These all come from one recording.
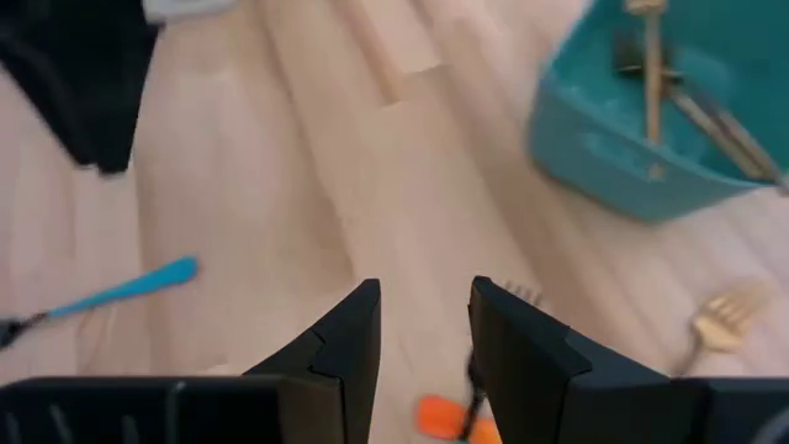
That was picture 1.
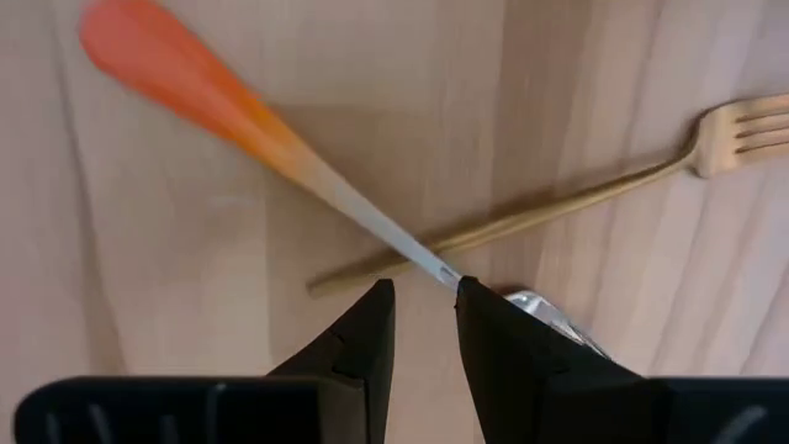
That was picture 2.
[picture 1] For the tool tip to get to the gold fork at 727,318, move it 19.8 cm to the right, 8.4 cm down and 11.4 cm forward.
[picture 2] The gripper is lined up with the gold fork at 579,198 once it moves 5.4 cm to the right and 1.6 cm up.
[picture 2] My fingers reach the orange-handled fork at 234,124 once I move 5.2 cm to the left, 4.4 cm up and 1.2 cm forward.
